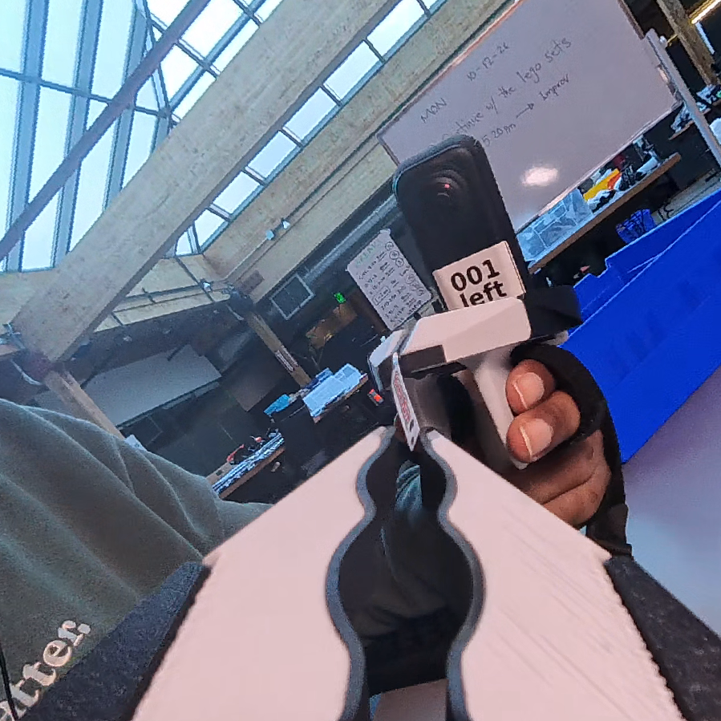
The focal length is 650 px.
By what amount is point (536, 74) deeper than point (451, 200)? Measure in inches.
85.6 inches
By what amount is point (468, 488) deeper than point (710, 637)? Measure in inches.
1.4 inches
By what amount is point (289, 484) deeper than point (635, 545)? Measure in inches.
138.7 inches
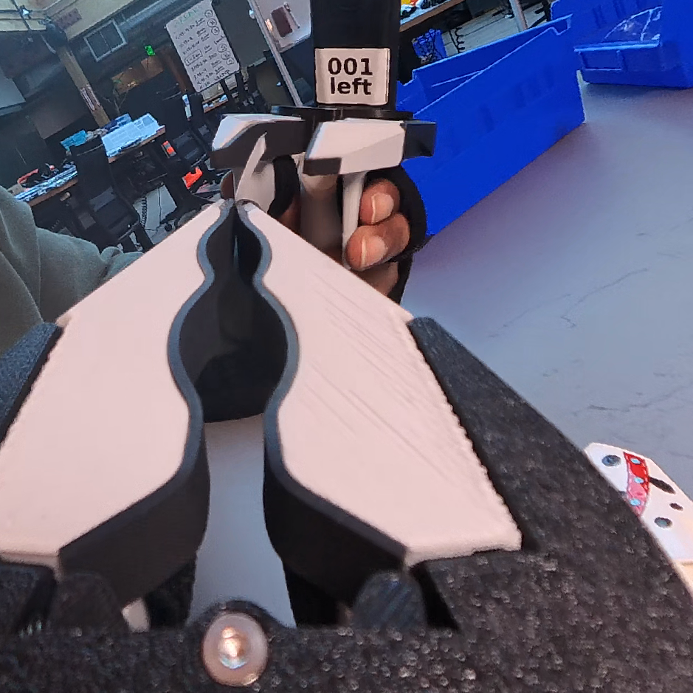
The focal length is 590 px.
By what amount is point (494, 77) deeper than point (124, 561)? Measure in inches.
17.7 inches
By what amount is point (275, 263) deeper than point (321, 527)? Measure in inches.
1.4 inches
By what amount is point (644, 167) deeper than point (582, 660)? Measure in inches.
16.1 inches
